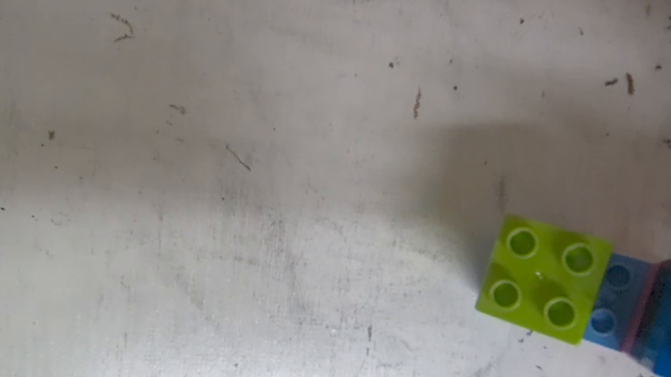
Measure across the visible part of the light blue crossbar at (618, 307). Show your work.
Real size ~ 3.1 cm
Edge pixels: (606, 347), (635, 258)
Size in pixels = sqrt((635 - 606)**2 + (347 - 258)**2) = 94 px
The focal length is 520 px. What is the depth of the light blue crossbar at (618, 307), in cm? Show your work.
Distance from the camera = focal length * real size / size in pixels = 520 * 3.1 / 94 = 17.1 cm
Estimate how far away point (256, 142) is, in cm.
20.0
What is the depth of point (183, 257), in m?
0.201
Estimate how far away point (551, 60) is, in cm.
21.7
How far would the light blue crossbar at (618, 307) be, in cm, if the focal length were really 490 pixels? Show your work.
Distance from the camera = focal length * real size / size in pixels = 490 * 3.1 / 94 = 16.2 cm
